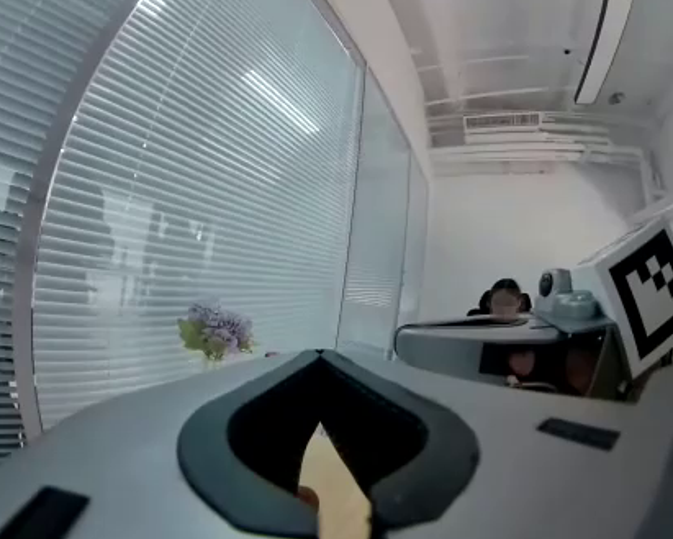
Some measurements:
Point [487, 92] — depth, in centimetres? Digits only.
229.7
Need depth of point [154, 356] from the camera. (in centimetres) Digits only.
45.1
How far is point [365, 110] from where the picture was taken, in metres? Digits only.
1.227
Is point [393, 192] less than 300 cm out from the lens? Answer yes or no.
yes
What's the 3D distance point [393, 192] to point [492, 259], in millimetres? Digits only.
2001
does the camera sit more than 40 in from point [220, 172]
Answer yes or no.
no
